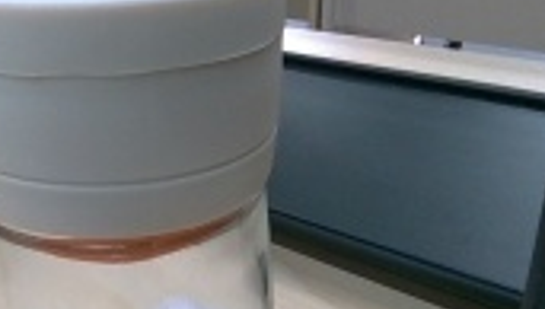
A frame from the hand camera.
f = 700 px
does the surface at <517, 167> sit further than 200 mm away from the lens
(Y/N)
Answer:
Y
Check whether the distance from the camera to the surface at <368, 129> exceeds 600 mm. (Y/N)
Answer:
N
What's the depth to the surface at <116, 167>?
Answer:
101 mm
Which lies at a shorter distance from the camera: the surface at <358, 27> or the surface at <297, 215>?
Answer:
The surface at <297, 215>
